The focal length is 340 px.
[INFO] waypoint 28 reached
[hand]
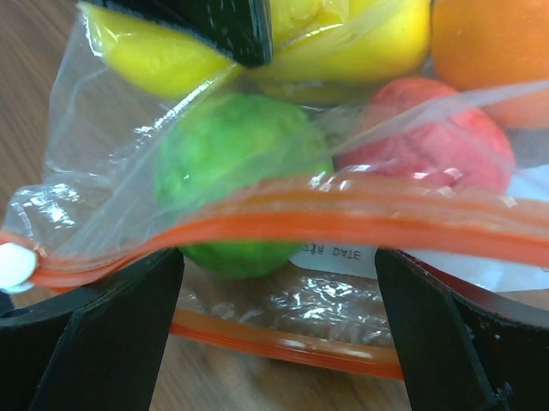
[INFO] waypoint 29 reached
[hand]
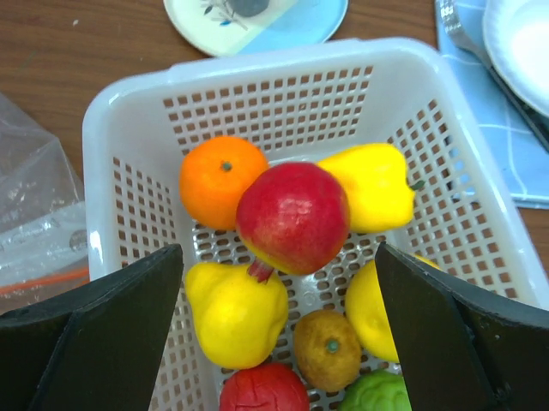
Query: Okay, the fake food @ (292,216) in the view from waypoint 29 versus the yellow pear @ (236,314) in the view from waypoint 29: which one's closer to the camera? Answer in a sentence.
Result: Pretty sure it's the fake food.
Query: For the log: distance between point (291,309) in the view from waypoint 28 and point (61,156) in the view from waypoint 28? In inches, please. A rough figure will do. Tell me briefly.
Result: About 7 in, straight-line.
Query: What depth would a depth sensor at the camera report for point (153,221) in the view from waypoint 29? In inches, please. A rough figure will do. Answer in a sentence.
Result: It's 10 in away.
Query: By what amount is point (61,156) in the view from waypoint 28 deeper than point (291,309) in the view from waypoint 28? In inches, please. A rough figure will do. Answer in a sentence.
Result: I'd say 2 in.
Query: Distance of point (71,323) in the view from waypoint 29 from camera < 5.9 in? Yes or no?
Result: yes
